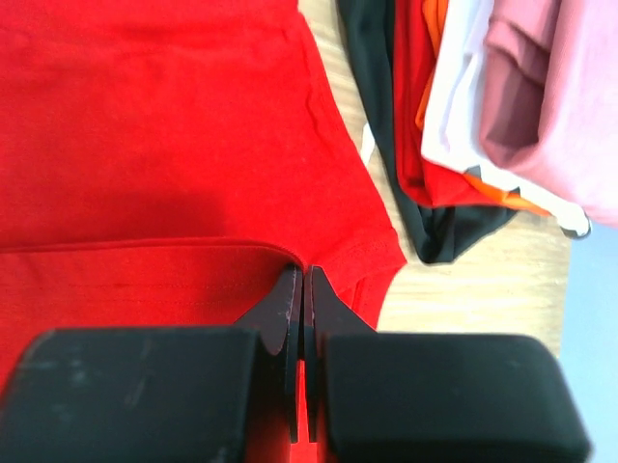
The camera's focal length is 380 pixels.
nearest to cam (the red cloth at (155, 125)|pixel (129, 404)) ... pixel (129, 404)
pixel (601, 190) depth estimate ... 205 mm
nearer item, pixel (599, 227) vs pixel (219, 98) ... pixel (219, 98)
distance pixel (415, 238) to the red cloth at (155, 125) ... 180 mm
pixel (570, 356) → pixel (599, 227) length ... 148 mm
